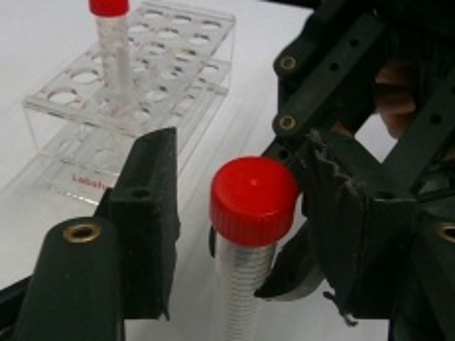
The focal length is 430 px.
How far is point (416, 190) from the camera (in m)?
0.12
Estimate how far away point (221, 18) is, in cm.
33.1
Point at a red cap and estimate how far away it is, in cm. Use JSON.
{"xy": [253, 184], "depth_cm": 10.2}
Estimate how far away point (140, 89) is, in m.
0.26
